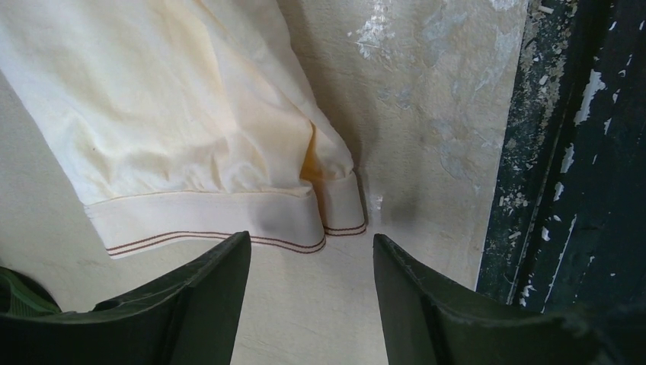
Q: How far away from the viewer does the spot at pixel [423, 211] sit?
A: Approx. 152 millimeters.
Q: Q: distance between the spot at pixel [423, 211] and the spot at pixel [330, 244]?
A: Approx. 52 millimeters.
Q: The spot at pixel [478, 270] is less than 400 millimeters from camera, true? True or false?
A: True.
